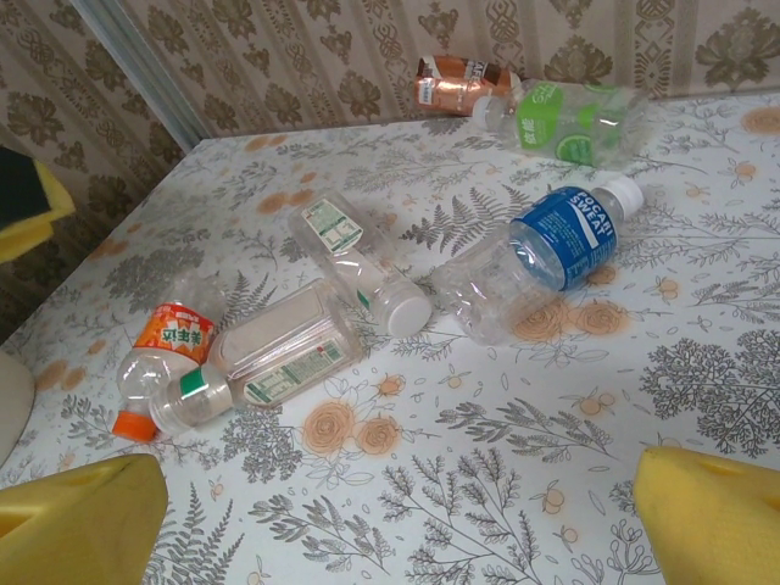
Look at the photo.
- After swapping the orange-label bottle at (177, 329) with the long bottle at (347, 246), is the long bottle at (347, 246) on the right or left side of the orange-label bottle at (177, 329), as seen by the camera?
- left
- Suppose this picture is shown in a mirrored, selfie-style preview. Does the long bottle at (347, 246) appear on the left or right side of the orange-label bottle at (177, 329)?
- left
